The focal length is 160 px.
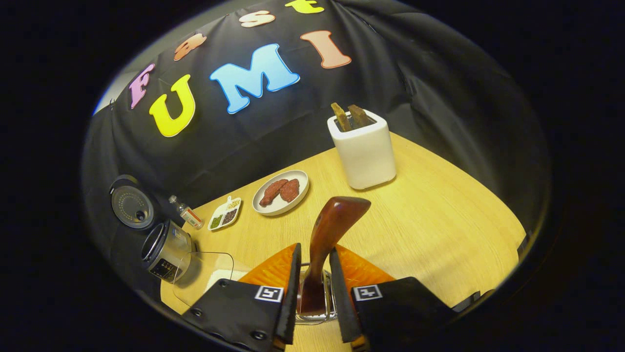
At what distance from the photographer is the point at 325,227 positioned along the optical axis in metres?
0.107

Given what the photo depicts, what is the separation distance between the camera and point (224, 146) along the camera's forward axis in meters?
0.667

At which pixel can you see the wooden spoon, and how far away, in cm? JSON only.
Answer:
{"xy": [326, 244], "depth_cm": 11.3}

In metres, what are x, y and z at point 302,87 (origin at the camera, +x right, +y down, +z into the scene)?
(-0.053, -0.465, 0.589)

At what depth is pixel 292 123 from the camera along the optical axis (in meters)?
0.673

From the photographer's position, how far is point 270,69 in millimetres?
516

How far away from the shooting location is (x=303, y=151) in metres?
0.752

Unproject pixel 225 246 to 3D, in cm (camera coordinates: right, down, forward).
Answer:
(-26.8, 23.0, 37.0)

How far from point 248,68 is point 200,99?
0.295 metres

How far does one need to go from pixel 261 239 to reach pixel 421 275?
36.0cm

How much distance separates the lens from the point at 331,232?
109 millimetres

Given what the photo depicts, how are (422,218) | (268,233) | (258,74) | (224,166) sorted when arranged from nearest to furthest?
(422,218)
(268,233)
(258,74)
(224,166)

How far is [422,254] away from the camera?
0.175 meters

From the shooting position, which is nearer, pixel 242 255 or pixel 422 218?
pixel 422 218

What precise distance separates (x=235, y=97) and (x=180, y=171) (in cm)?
57.9

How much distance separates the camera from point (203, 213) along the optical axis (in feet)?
2.067

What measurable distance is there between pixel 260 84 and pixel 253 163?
17.27 inches

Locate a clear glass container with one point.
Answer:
[315,313]

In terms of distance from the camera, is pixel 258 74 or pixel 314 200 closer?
pixel 314 200
